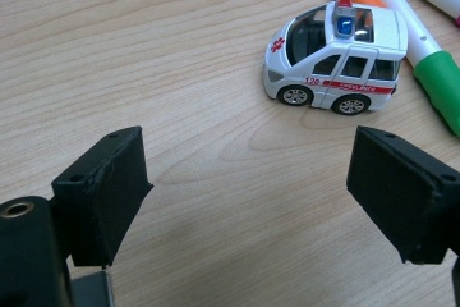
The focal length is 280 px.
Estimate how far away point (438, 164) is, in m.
0.07
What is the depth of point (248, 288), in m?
0.11
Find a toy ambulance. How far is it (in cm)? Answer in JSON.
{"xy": [335, 54], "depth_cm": 11.8}
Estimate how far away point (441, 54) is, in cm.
14.4
